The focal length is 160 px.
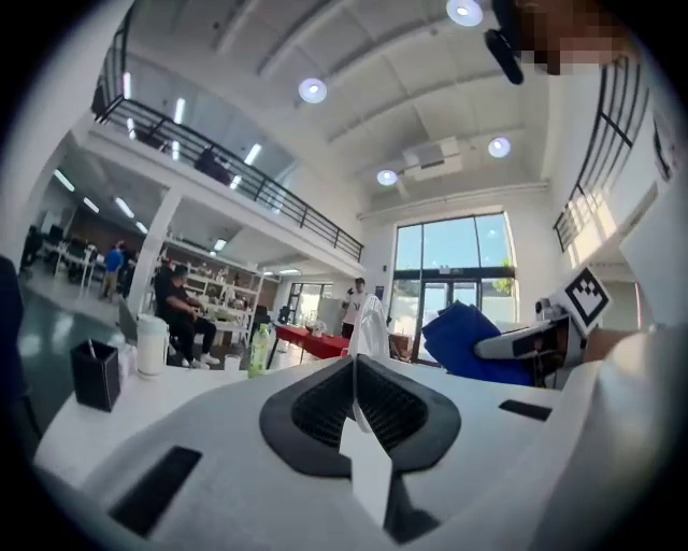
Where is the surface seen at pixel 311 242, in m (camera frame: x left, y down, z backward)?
(0.947, -0.807, -3.937)

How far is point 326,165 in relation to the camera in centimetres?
463.5

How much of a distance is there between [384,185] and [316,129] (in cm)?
304.6

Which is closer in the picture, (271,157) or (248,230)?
(248,230)

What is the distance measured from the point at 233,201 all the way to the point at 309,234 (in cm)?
180.5

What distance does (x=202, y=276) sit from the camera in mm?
2329

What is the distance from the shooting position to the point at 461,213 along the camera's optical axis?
169.83 inches

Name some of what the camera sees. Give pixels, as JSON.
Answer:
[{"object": "plate", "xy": [368, 319]}]

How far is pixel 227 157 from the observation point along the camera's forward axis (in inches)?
110.01

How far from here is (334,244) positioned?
195.02 inches

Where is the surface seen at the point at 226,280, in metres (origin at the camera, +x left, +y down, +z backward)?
(2.286, 0.095, -2.615)

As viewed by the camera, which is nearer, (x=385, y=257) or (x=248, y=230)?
(x=248, y=230)

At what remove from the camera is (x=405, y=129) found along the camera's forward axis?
359.5cm

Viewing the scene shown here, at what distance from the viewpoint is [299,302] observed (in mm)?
7360

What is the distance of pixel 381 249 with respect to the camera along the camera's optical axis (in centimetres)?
557.3

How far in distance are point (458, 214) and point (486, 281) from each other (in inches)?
87.80

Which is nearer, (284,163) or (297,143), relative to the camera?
(297,143)

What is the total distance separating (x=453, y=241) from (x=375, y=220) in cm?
281.5
